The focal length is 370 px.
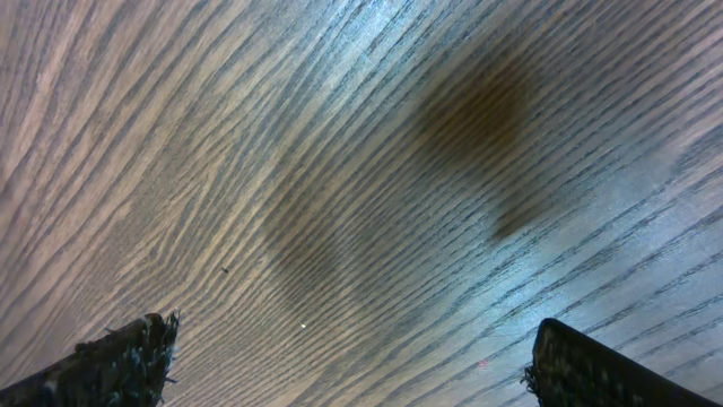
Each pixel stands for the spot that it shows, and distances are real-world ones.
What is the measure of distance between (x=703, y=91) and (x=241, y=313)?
0.174 meters

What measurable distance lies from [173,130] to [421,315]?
11.6 cm

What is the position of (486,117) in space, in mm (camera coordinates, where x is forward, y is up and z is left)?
(107, 25, -38)

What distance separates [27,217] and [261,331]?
0.124 meters

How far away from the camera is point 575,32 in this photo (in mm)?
94

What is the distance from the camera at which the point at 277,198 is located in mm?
135

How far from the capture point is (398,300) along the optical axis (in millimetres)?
140

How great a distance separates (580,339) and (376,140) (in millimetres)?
76

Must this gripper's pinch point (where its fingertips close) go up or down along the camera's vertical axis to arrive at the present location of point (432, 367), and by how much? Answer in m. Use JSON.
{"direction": "down", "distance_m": 0.033}

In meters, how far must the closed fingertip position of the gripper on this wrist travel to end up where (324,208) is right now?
0.051

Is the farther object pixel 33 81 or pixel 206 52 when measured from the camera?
pixel 33 81

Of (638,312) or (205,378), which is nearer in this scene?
(638,312)

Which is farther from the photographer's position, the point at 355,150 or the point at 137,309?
the point at 137,309

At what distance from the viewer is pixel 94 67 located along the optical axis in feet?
0.433

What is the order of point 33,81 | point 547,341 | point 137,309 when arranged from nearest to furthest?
point 547,341, point 33,81, point 137,309

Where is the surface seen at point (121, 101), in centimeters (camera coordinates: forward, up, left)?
(13.5, 3.7, 8.8)

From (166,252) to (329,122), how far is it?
0.097 metres

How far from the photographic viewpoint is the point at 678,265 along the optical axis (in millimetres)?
110

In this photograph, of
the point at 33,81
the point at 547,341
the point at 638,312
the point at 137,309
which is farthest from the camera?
the point at 137,309

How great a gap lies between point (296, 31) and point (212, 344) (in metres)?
0.145

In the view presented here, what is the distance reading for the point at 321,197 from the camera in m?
0.130

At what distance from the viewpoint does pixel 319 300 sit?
14.9 centimetres

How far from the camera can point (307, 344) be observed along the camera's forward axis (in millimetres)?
159

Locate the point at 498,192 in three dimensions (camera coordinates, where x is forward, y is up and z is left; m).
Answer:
(0.115, 0.003, -0.044)

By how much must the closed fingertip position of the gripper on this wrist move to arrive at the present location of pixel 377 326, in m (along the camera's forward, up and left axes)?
(0.052, -0.015, -0.008)

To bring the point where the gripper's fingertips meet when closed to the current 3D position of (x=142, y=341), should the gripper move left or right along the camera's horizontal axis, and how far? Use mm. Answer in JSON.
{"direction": "left", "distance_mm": 49}

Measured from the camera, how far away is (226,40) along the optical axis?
11.7cm
